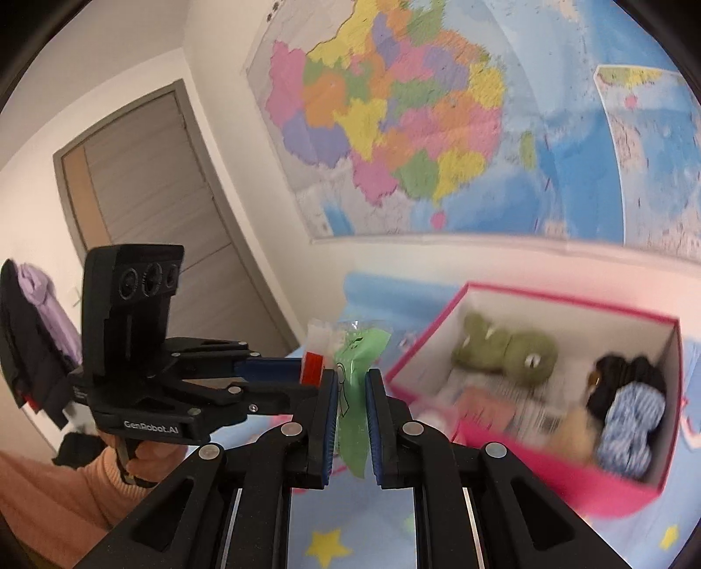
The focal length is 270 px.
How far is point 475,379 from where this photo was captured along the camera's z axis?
29.4 centimetres

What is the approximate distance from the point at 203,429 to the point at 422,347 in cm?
23.8

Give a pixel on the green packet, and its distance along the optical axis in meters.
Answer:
(356,394), 0.118 meters

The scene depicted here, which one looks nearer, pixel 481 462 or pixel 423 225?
pixel 481 462

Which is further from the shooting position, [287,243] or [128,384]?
[287,243]

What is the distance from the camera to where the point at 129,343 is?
4.77 inches

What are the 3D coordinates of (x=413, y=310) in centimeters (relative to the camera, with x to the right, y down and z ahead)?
(11.4, 0.3, 49.6)

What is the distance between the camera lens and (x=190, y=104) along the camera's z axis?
97.6 cm

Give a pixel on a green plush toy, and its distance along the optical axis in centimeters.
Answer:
(504, 350), 26.2 centimeters

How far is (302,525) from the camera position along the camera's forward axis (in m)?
0.22

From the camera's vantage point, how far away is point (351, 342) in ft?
0.41

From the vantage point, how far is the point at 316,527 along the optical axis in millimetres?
217

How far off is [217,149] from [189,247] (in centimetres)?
56.4

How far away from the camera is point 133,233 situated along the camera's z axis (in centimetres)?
102.2

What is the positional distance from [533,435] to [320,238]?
690 mm

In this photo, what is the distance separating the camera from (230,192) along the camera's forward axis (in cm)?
125.1

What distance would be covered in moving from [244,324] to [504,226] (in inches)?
55.91

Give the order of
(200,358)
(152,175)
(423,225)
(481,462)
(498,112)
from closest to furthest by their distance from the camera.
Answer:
(481,462), (200,358), (498,112), (423,225), (152,175)

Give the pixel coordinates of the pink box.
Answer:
(548,477)

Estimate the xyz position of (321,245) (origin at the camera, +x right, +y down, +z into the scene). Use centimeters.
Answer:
(-9.0, -18.4, 76.9)
